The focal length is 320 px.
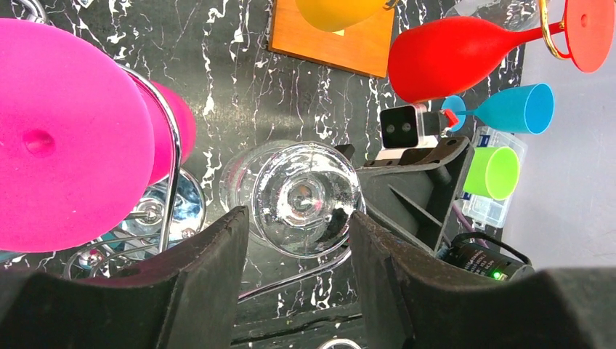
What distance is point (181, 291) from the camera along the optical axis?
0.219ft

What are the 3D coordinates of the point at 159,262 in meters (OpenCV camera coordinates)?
(-0.038, 0.023, 0.083)

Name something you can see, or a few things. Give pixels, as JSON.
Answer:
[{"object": "clear wine glass", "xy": [305, 196]}]

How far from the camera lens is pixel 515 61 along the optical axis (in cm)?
72.5

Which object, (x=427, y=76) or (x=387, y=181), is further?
(x=427, y=76)

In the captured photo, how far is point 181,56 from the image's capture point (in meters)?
0.424

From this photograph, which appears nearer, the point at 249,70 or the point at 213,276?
the point at 213,276

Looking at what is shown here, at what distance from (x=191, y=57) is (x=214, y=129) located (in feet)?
0.331

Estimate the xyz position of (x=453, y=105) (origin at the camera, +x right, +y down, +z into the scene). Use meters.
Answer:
(0.314, -0.149, 0.648)

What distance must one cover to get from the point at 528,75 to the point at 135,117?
91.3 cm

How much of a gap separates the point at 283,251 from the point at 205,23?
1.307 ft

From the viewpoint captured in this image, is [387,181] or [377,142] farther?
[377,142]

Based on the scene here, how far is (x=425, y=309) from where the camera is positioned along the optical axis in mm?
56

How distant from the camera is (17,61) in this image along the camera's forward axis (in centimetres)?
9.9

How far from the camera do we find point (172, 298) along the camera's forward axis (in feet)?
0.205

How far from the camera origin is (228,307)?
0.109 meters

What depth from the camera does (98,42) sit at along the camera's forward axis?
382 millimetres

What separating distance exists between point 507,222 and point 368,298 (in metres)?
0.863
